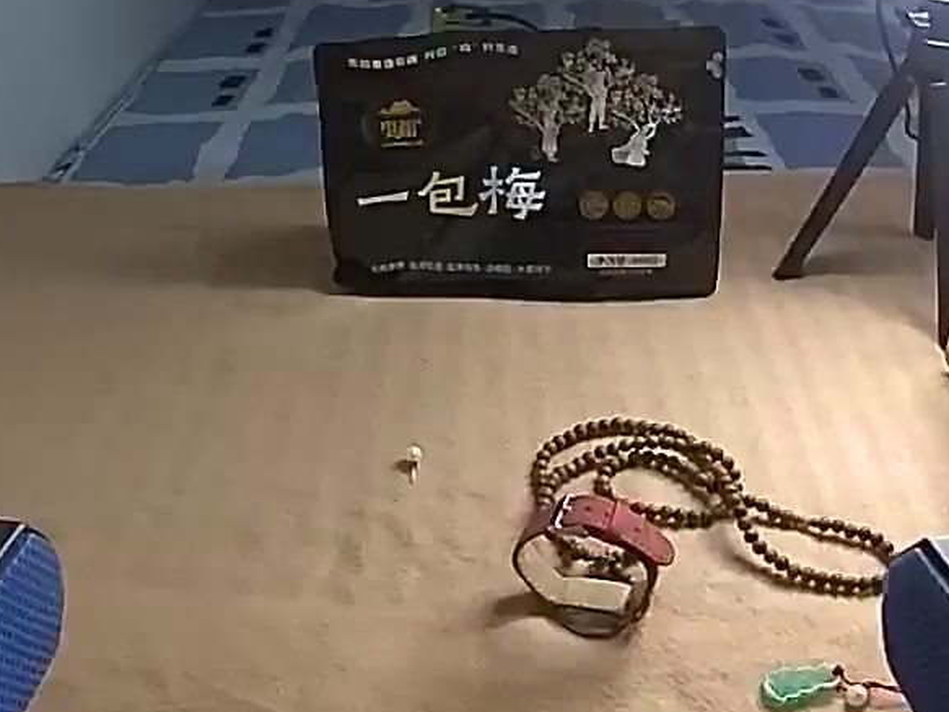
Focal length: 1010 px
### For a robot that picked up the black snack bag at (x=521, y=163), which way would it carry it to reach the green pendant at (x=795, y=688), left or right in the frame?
Right

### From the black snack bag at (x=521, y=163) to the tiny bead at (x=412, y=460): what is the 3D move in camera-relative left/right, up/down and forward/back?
Left: 5.9 cm, down: 15.3 cm, back: 11.0 cm

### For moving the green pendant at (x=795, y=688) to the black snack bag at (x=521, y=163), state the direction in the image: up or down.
Up

